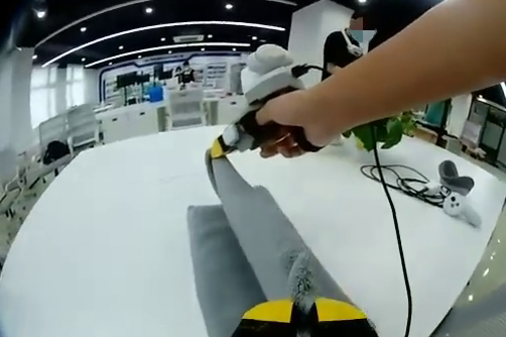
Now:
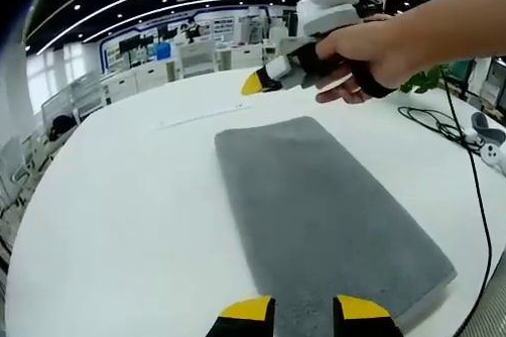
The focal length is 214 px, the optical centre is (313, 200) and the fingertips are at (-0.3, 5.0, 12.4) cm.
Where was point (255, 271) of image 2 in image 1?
[209, 328]
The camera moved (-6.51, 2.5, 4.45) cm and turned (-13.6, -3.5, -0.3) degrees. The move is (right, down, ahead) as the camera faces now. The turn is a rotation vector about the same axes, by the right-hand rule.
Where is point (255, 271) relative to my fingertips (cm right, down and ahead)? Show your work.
In image 1: (209, 328)
Lens distortion: too large to triangulate
Depth ≈ 18.6 cm
Right of the camera ≈ -5.4 cm
Down from the camera ≈ 6.6 cm
From the fingertips = (right, down, depth) − fingertips = (-5.4, 6.6, 18.6) − (-0.3, 5.0, 12.4) = (-5.1, 1.6, 6.2) cm
Between the fingers? no
